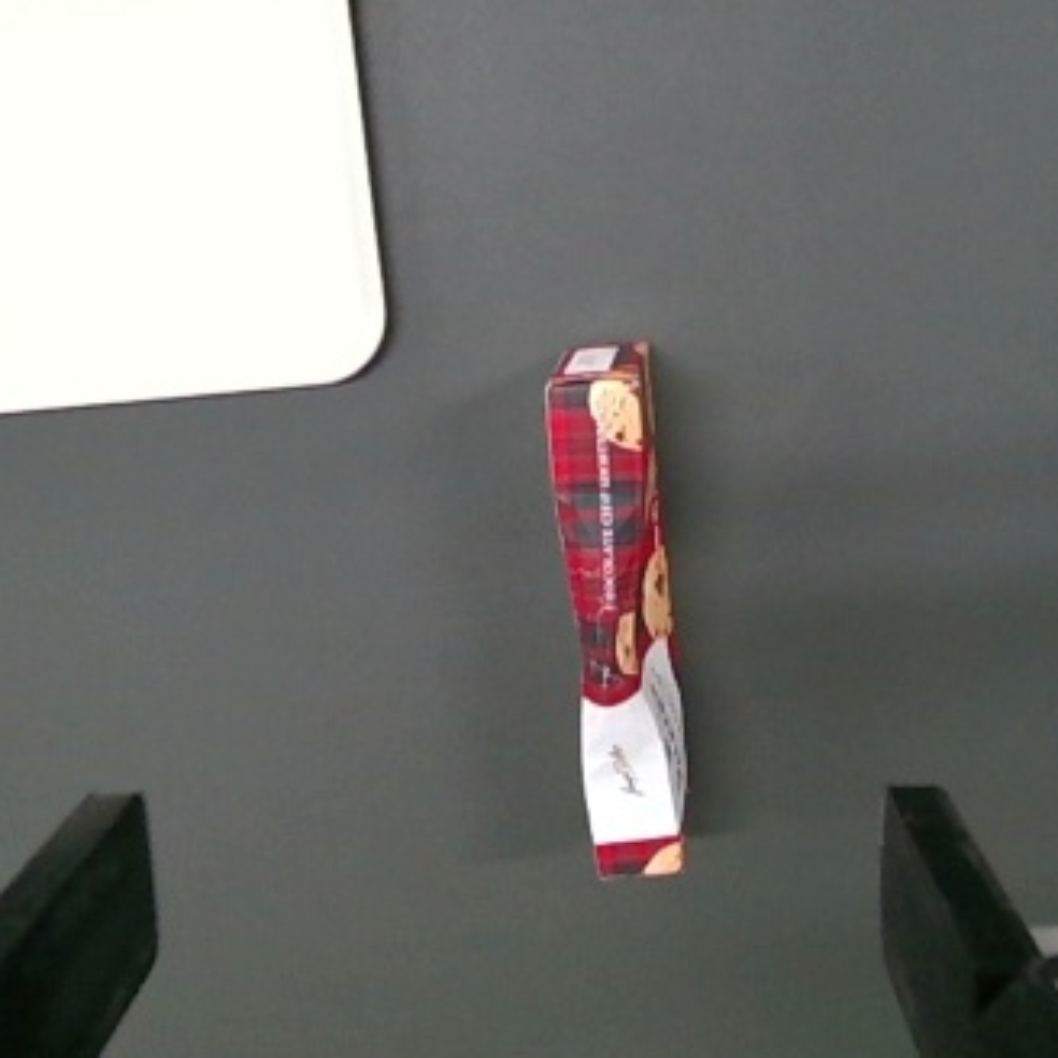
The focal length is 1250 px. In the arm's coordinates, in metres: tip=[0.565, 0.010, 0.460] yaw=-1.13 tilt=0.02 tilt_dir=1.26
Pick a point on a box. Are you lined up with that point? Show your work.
Box: at (620, 604)
Where the gripper would land: (581, 389)
Offset right in the image: about 0.016 m
Offset up in the image: about -0.094 m
Image right, in the arm's axes = (cos(yaw), sin(yaw)) = (cos(-1.13), sin(-1.13)) = (0.427, -0.904)
Image up, in the arm's axes = (-sin(yaw), cos(yaw)) = (0.904, 0.427)
Move = offset right * image right + offset up * image up = 0.016 * (0.427, -0.904) + (-0.094) * (0.904, 0.427) = (-0.078, -0.055) m
Goal = tip + move = (0.565, 0.010) + (-0.078, -0.055) = (0.487, -0.045) m
Length of the move = sqrt((-0.078)^2 + (-0.055)^2) = 0.095 m
Lined up (within 0.02 m)? 0.095 >= 0.02, so no
